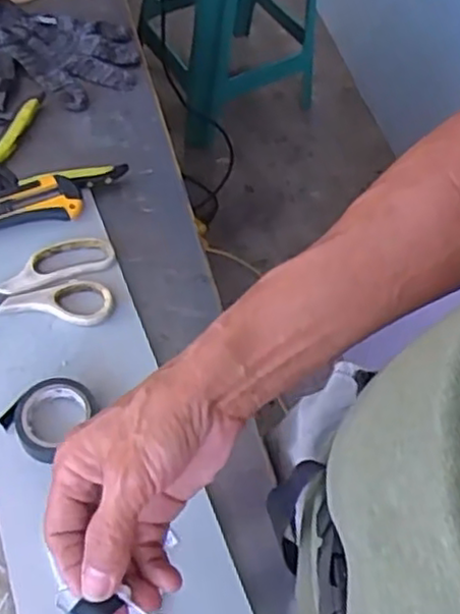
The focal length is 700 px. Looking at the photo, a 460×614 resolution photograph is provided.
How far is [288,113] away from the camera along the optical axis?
5.743 feet

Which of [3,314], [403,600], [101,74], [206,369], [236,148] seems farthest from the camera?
[236,148]

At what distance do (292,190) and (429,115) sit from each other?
0.465 meters

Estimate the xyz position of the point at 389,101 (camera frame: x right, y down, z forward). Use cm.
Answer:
(41.3, -53.5, 182.2)

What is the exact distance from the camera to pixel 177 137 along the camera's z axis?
5.473 feet

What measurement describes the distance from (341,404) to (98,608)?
216mm

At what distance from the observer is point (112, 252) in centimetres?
59.5

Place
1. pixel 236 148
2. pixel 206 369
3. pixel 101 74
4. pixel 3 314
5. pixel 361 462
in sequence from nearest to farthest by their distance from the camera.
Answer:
1. pixel 361 462
2. pixel 206 369
3. pixel 3 314
4. pixel 101 74
5. pixel 236 148

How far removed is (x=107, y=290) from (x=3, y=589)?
0.748 feet

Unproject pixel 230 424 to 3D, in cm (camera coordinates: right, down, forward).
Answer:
(0.0, 6.2, 38.4)

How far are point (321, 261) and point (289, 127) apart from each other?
1.430m

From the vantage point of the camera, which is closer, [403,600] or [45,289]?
[403,600]

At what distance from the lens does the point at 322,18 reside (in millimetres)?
1725

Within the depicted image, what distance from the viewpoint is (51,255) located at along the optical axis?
1.920ft

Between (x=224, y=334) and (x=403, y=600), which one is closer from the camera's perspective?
(x=403, y=600)

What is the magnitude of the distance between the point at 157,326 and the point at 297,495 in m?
0.225

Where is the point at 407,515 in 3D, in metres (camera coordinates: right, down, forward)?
(0.069, 0.081, 0.285)

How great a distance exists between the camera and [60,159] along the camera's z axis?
65.6 centimetres

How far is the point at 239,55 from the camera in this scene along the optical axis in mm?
1945

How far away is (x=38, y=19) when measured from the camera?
745 millimetres

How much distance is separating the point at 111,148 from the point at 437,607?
0.524 m

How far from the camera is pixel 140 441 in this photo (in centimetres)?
35.4

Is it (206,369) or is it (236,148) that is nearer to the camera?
(206,369)
